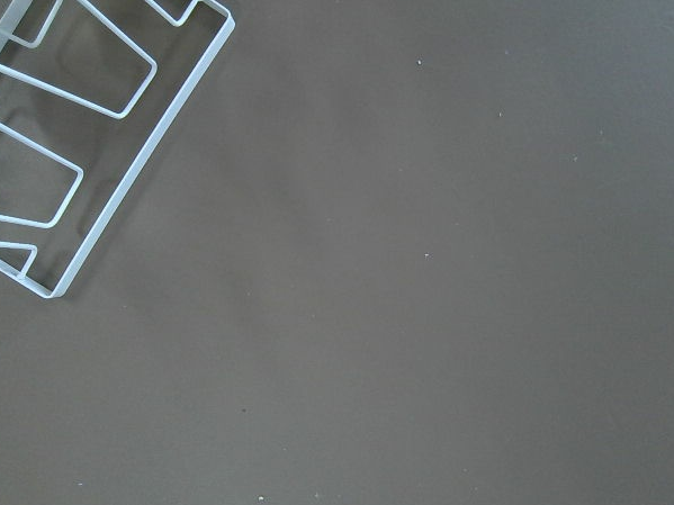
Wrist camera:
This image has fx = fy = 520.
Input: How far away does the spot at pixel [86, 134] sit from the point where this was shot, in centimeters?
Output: 36.0
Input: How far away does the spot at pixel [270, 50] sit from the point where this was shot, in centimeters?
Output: 35.9
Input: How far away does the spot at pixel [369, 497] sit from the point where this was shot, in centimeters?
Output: 35.8
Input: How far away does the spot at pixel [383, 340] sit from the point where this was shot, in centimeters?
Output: 35.8
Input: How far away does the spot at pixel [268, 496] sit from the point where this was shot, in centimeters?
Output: 35.9
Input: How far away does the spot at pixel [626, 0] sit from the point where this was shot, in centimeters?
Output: 35.7
